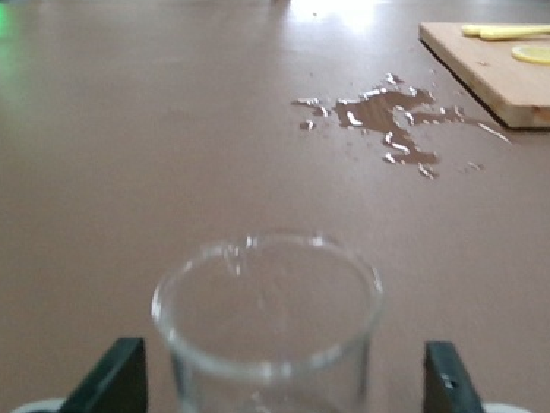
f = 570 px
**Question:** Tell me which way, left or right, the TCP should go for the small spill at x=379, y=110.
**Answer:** right

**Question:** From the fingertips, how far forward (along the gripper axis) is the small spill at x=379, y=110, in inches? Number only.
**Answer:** 10.7

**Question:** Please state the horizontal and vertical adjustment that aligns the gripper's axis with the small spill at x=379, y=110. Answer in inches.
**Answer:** right: 2.1, up: 2.4

